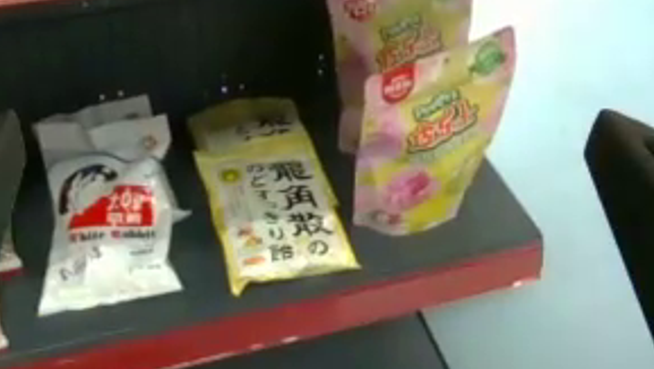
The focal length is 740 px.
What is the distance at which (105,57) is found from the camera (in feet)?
2.730

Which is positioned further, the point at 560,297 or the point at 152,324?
the point at 560,297

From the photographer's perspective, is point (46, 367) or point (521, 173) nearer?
point (46, 367)

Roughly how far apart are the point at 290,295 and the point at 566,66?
1602 millimetres

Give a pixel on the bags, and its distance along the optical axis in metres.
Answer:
[270, 198], 0.816 metres

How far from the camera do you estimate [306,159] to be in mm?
874

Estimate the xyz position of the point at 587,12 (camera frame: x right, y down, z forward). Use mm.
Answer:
(764, -513, 2297)

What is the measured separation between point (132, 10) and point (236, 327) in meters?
0.365

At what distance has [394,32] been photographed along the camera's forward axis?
81.4 centimetres

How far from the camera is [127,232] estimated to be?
74.0cm

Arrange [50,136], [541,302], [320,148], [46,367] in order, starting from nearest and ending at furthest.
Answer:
1. [46,367]
2. [50,136]
3. [320,148]
4. [541,302]

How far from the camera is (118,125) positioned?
0.786 m

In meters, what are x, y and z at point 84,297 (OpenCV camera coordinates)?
(-0.238, 0.111, 0.711)

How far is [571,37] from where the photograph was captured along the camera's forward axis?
2.211 m

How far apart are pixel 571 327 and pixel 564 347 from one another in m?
0.054

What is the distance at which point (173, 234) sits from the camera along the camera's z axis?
778 millimetres

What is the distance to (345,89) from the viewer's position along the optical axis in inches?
33.47

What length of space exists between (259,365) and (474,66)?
64.3 centimetres
